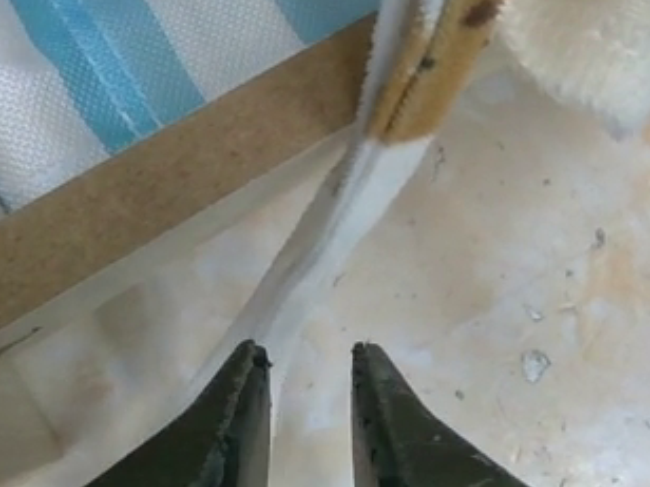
Which object, the spot at column 58, row 473 or the spot at column 49, row 117, has more distance to the camera? Answer in JSON.
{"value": "spot at column 58, row 473"}

At what distance from the camera does the spot at column 347, row 313 appear? Measure in mm. Answer in JSON.
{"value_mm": 230}

Depth estimate for the spot at column 490, row 327, please. Measure in mm. Answer in JSON.
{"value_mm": 236}

Please identify which of the spot at column 273, row 466 and the spot at column 256, row 11 is nearest the camera. Answer in JSON.
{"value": "spot at column 256, row 11"}

distance the spot at column 347, row 313 and the spot at column 509, row 380
Measure in mm. Answer in JSON.
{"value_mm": 50}

Camera distance of the spot at column 509, row 380? Measure in mm. Answer in JSON.
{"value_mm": 234}

